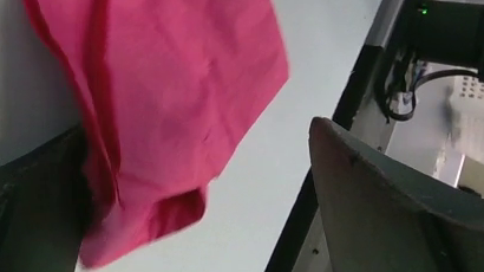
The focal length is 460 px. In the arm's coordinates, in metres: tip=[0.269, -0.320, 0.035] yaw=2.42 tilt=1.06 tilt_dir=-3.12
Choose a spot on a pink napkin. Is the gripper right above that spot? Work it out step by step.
Pink napkin: at (170, 50)
Spot straight below the gripper: (160, 118)
Offset right in the picture ≈ 0.011 m
Offset up in the picture ≈ 0.022 m
Picture right, in the arm's axes = (cos(yaw), sin(yaw)) = (cos(2.42), sin(2.42)) = (-0.751, 0.661)
Picture up, in the arm's axes = (-sin(yaw), cos(yaw)) = (-0.661, -0.751)
Move = offset right × picture right + offset up × picture up = 0.011 × (-0.751, 0.661) + 0.022 × (-0.661, -0.751) = (-0.023, -0.009) m
Target = tip + move = (0.269, -0.320) + (-0.023, -0.009) = (0.246, -0.329) m
Distance to move = √((-0.023)² + (-0.009)²) = 0.025 m
Lined up (within 0.02 m)? 0.025 ≥ 0.02, so no
